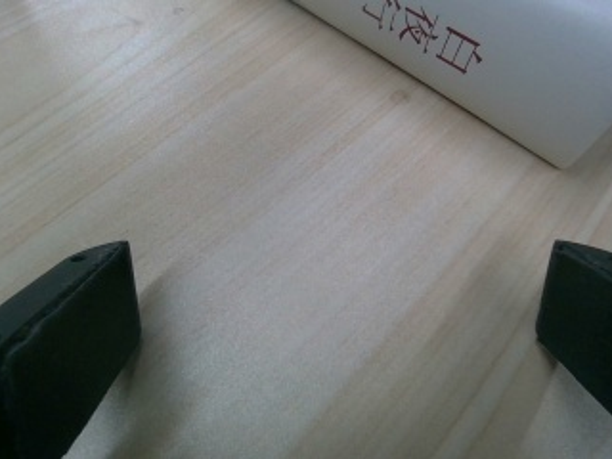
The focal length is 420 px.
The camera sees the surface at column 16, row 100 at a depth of 13 cm.
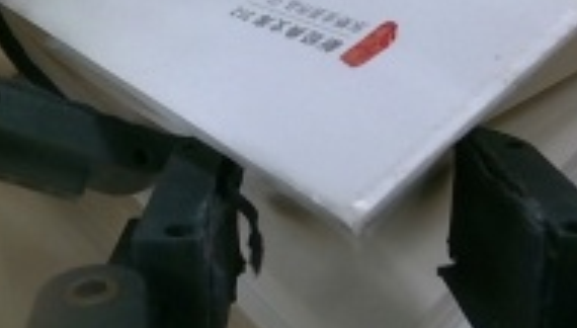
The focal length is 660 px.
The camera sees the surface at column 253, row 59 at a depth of 10 cm.
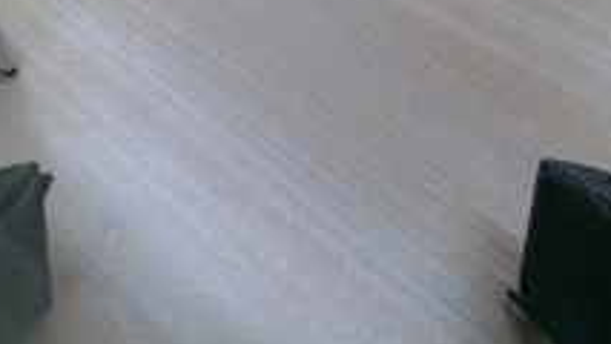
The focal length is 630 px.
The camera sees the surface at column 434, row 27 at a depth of 13 cm.
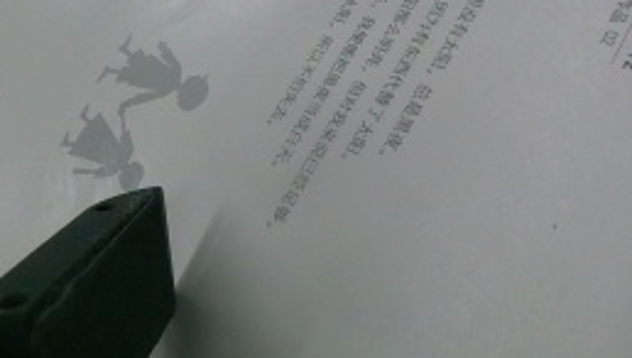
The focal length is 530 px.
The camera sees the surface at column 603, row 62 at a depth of 9 cm.
